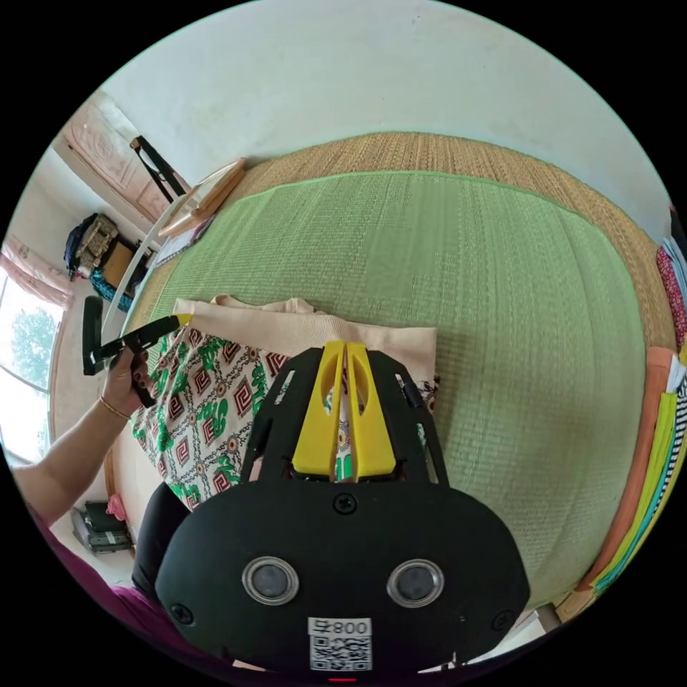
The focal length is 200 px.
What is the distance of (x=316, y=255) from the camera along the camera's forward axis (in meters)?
0.325

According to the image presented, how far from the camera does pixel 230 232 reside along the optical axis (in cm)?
44.3

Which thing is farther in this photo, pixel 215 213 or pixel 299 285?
pixel 215 213

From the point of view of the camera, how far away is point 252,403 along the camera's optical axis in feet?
0.893

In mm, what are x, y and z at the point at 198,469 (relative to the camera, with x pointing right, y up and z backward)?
(-275, -221, -268)

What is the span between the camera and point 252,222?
42.1cm

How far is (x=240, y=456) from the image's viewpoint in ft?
0.829

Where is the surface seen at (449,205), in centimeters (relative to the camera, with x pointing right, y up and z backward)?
(18.4, 25.8, -27.9)

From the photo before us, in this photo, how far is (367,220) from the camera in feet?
1.043

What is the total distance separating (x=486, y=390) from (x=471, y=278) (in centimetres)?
15.4

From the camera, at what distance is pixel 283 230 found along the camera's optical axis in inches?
14.69

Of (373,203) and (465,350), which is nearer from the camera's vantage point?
(465,350)

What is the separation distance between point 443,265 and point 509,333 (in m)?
0.132

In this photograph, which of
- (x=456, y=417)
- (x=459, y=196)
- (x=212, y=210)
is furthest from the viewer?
(x=212, y=210)

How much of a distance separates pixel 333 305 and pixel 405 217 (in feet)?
0.668

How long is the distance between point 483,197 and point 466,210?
66 millimetres

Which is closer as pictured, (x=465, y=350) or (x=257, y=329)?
(x=465, y=350)

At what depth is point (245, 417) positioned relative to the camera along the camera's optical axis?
0.271 meters

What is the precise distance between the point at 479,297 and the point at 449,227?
13.5 centimetres

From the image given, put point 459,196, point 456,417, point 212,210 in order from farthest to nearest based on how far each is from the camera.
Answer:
point 212,210 > point 459,196 > point 456,417

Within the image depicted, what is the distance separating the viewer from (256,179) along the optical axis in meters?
0.509

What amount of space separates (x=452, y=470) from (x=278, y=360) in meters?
0.267

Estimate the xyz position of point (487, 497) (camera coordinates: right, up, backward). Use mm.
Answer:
(165, -175, -161)
